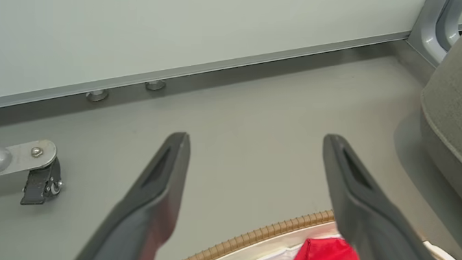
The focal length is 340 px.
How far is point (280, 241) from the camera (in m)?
0.338
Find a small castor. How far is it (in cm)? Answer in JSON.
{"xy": [40, 182], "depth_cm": 44.0}
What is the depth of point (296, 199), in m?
0.513
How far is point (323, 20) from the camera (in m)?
0.610
